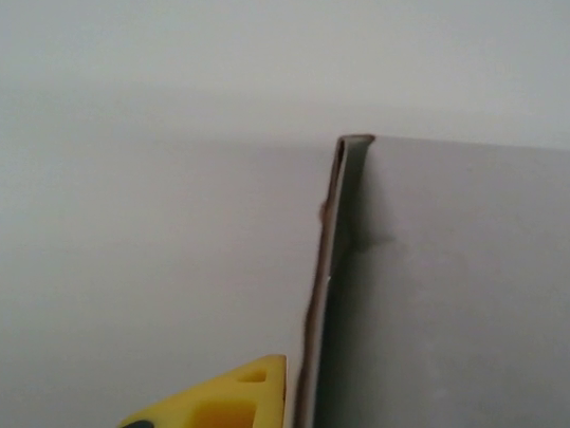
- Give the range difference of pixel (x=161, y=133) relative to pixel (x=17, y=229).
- About 3.1 cm
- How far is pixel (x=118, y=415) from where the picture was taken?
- About 17.4 cm
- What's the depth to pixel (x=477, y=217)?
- About 21.5 cm
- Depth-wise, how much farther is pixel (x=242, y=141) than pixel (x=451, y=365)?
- About 6.8 cm
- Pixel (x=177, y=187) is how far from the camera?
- About 22.3 cm
